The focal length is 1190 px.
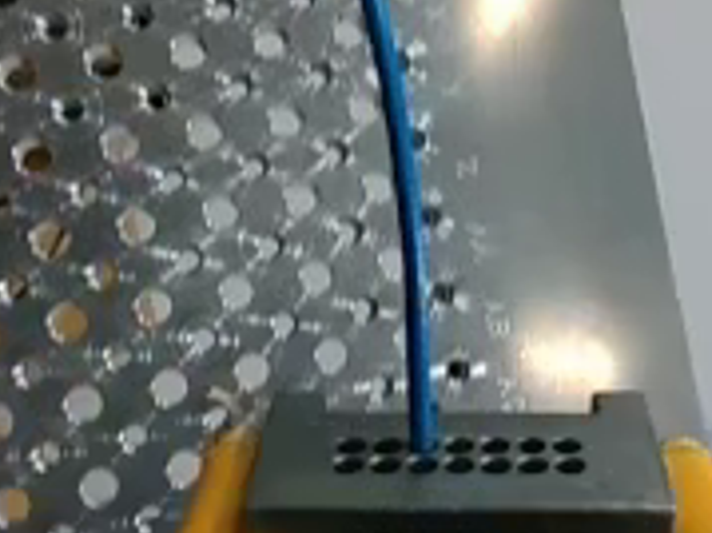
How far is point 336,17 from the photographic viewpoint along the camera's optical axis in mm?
301

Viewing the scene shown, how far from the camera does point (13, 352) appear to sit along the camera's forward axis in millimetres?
286

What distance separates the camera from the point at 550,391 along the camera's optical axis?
302 millimetres

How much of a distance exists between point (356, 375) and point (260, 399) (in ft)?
0.079

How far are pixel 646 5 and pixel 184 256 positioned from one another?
14.2cm

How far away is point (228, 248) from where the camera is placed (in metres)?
0.294

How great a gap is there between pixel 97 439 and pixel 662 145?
16.7cm

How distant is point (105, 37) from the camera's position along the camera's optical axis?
29.4cm

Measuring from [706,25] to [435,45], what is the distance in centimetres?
8.1

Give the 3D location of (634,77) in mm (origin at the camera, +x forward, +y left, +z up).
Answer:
(310, -73, 49)

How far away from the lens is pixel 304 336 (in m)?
0.295

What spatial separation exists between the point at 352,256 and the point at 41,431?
0.084m

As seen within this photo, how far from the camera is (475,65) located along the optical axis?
305mm

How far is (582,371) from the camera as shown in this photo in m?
0.304

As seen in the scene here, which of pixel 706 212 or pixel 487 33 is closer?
pixel 487 33

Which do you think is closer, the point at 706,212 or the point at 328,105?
the point at 328,105

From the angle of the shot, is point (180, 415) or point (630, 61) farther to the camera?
point (630, 61)

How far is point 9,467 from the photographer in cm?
28.4

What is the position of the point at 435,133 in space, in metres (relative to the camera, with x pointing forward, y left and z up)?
(0.302, -0.020, 0.034)

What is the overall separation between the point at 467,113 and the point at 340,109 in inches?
1.28

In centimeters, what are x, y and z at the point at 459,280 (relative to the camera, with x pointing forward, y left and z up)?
(30.1, -2.6, -0.4)
